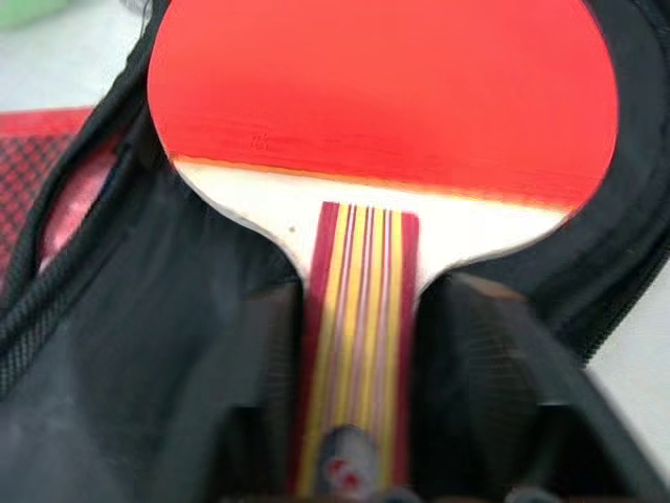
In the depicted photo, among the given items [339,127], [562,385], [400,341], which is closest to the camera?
[562,385]

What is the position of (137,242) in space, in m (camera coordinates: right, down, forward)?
(-0.057, -0.003, 0.122)

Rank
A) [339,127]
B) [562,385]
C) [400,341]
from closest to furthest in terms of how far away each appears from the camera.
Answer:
[562,385] → [400,341] → [339,127]

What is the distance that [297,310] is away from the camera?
8.6 cm

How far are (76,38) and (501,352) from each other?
7.61 inches

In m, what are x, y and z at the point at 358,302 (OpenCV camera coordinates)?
(0.006, 0.011, 0.089)

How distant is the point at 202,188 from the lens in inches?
4.15

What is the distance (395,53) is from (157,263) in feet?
0.30

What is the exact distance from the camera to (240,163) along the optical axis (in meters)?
0.11

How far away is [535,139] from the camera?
11.4 cm

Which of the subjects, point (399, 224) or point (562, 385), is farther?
point (399, 224)

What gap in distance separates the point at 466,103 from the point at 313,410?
92 mm

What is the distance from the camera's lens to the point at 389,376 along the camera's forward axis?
8.2 cm

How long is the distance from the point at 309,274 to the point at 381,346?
23 mm

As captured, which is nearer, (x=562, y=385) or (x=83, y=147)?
(x=562, y=385)

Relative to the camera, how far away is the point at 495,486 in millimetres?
70

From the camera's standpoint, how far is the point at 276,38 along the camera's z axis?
120 millimetres

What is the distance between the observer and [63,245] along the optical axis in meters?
0.12

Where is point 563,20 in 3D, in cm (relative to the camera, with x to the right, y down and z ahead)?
(7.2, -7.1, 12.5)

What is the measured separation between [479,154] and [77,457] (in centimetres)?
12.7

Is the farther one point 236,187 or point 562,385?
point 236,187

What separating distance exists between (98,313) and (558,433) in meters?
0.11

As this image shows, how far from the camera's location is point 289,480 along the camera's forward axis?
0.07 metres
